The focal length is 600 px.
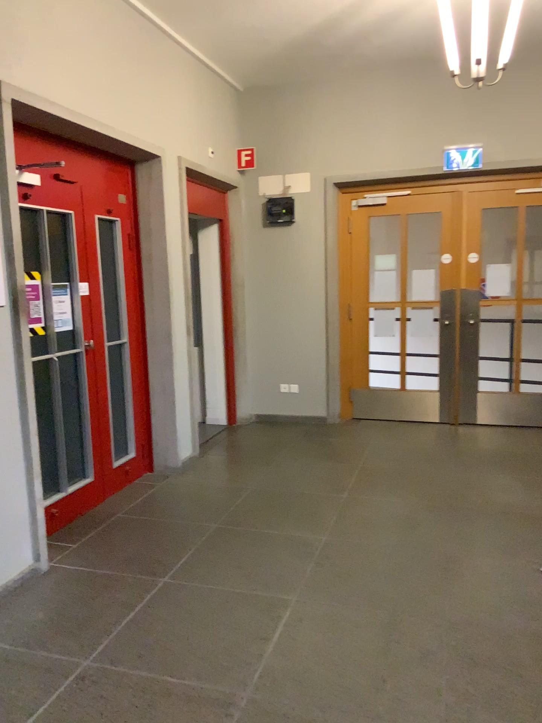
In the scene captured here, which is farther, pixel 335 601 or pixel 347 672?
pixel 335 601

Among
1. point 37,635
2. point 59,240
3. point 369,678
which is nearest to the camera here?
point 369,678

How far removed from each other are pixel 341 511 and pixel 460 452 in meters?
1.61

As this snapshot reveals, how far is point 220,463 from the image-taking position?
4898 mm

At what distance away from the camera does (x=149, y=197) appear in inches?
173

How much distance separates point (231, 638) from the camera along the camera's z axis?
252 cm

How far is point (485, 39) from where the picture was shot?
327 centimetres

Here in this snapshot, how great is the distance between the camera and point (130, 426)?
15.2 ft

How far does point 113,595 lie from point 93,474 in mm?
1212

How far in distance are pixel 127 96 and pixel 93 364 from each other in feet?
5.81

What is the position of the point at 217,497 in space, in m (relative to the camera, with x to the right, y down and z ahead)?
(-0.36, 0.99, 4.14)

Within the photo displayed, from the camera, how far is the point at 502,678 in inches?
87.9

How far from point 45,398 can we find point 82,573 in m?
0.95

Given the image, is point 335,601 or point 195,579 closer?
point 335,601

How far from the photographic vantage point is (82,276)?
385 cm

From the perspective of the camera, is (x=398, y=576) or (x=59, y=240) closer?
(x=398, y=576)

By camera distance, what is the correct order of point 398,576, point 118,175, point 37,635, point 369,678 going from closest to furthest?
1. point 369,678
2. point 37,635
3. point 398,576
4. point 118,175

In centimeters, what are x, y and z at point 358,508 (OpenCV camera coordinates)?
(57, 100, 387)

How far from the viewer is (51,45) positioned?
3.16 metres

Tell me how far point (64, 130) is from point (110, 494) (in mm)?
2359

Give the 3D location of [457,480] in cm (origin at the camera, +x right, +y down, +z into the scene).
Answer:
(135, 91, 431)

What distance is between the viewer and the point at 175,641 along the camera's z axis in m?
2.52

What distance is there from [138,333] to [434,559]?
2.65 meters
